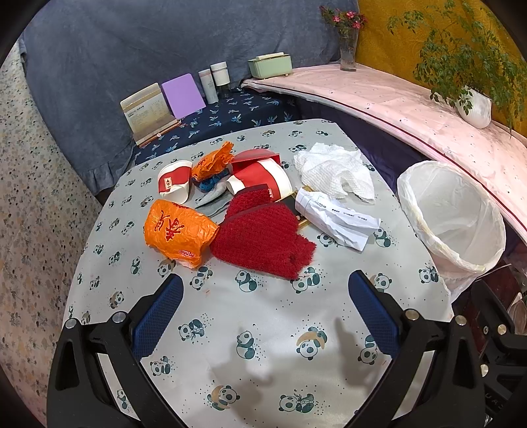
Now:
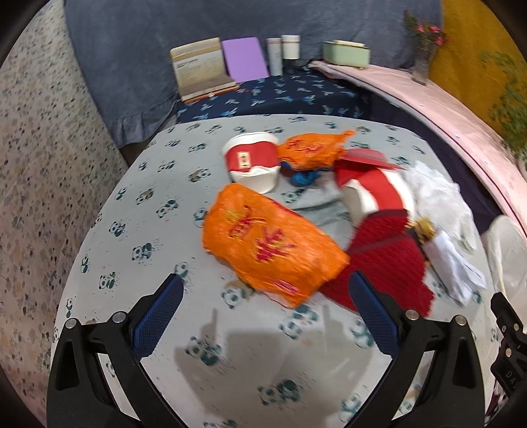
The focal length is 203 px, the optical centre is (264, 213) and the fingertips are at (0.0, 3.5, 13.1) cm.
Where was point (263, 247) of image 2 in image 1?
[168, 231]
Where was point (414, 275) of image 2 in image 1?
[281, 230]
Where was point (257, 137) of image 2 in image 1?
[176, 165]
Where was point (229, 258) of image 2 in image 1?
[155, 244]
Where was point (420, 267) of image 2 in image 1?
[289, 224]
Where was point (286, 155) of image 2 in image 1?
[194, 172]
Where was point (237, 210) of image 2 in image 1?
[158, 214]
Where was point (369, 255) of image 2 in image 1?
[234, 222]
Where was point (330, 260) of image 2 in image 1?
[204, 229]
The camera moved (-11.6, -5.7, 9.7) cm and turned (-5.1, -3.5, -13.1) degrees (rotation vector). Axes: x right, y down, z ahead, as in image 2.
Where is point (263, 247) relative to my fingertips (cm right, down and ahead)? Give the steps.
Match in image 1: (168, 231)
Lens distortion: too large to triangulate
Estimated depth ≈ 17.5 cm
Right of the camera = (x − centre x) × depth / focal length = (263 − 264) × 17.5 / 203 = -0.1 cm
Down from the camera = (y − centre y) × depth / focal length = (247 − 213) × 17.5 / 203 = 2.9 cm
From the fingertips = (right, down, depth) − fingertips = (-0.1, 2.9, 17.5) − (0.0, 3.5, 13.1) = (-0.1, -0.6, 4.4) cm
Between the fingers? no
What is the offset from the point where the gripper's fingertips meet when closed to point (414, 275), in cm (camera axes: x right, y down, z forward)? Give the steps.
Match in image 1: (281, 230)
Lens distortion: too large to triangulate
Estimated depth ≈ 15.5 cm
Right of the camera ≈ 15.1 cm
Down from the camera ≈ 6.1 cm
From the fingertips = (right, down, depth) − fingertips = (15.1, 6.1, 15.5) − (0.0, 3.5, 13.1) = (15.1, 2.6, 2.4) cm
Between the fingers? no
